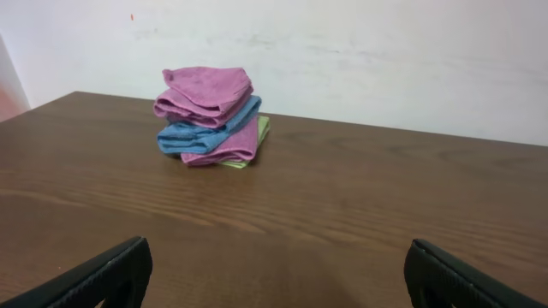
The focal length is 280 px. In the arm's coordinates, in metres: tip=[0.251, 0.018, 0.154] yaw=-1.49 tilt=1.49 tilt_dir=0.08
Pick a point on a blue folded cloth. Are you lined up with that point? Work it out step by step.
Blue folded cloth: at (201, 136)
Going straight down, the gripper lands: below the picture
Error right in the picture ~ -0.098 m
Error up in the picture ~ 0.288 m
Picture right, in the arm's axes = (cos(yaw), sin(yaw)) = (cos(-1.49), sin(-1.49)) = (0.081, -0.997)
Picture up, in the arm's axes = (-sin(yaw), cos(yaw)) = (0.997, 0.081)
Move = error right * picture right + error up * picture up = -0.098 * (0.081, -0.997) + 0.288 * (0.997, 0.081) = (0.279, 0.121) m
Goal = tip + move = (0.251, 0.018) + (0.279, 0.121) = (0.530, 0.139) m
Length of the move = sqrt(0.279**2 + 0.121**2) = 0.304 m
Lined up (within 0.02 m)? 0.304 >= 0.02, so no
